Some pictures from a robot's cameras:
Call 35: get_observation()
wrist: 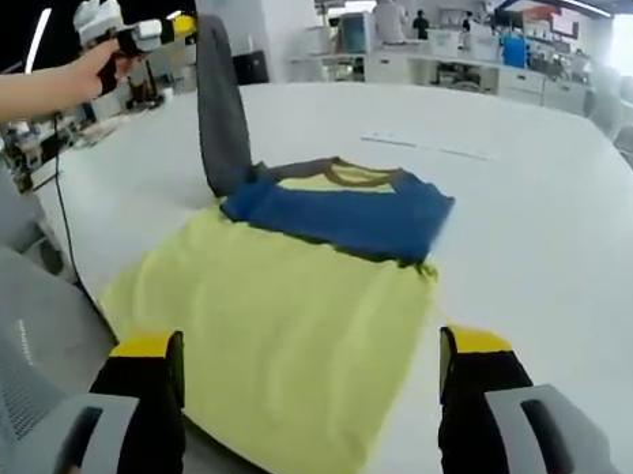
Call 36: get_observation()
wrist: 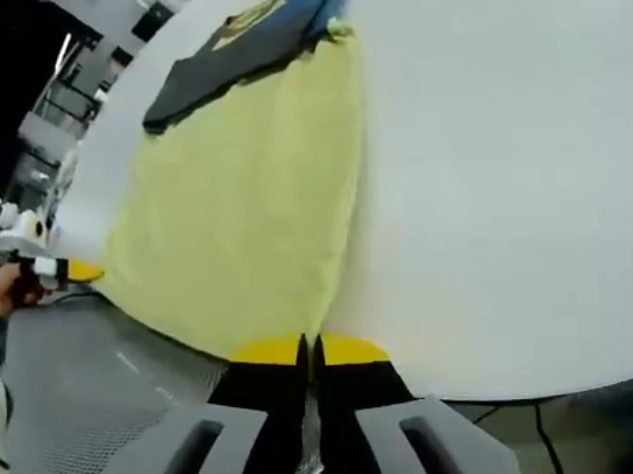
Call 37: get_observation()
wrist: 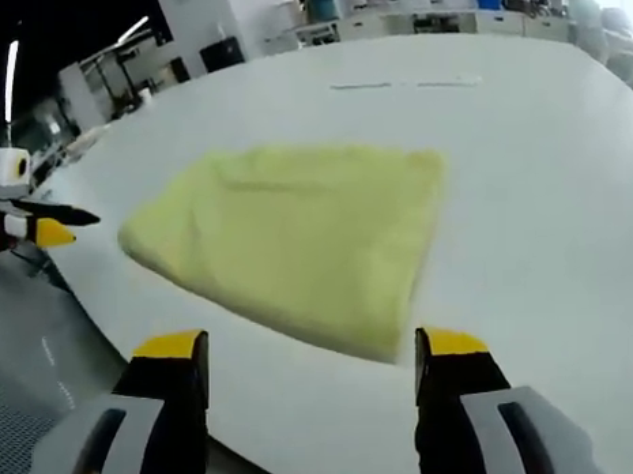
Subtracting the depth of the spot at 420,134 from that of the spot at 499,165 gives -80 mm.
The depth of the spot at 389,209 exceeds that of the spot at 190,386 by 174 mm.
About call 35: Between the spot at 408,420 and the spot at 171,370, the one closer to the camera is the spot at 171,370.
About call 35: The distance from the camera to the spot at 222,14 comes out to 2382 mm.
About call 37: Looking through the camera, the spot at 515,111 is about 315 mm away.
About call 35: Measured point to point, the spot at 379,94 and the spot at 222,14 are 2792 mm apart.
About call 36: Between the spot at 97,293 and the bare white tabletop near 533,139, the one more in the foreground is the bare white tabletop near 533,139.
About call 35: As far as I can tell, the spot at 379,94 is 879 mm from the camera.
